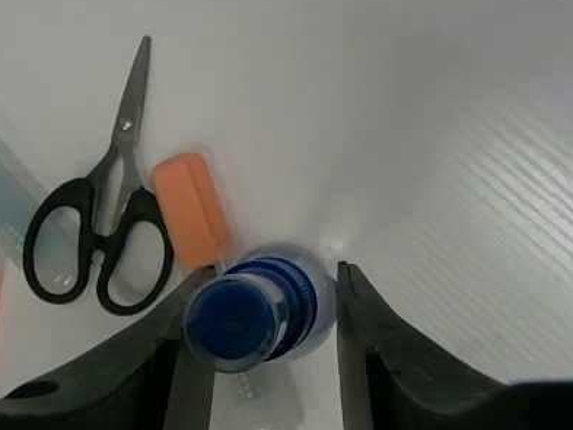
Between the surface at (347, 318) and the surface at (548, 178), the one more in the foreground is the surface at (347, 318).
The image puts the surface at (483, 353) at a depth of twenty-one centimetres.
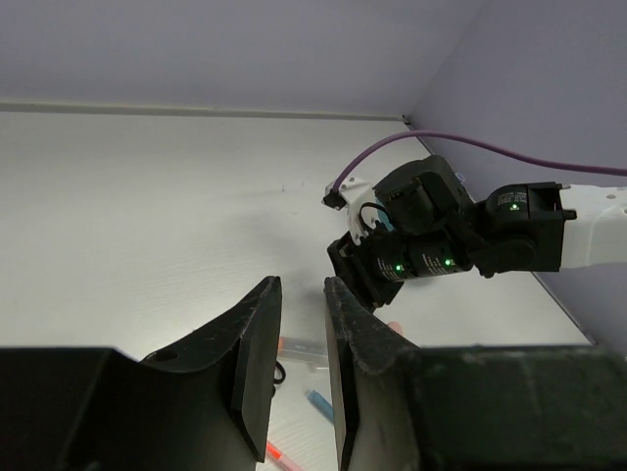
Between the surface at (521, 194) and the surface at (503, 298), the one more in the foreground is the surface at (521, 194).
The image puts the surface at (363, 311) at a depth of ten centimetres.
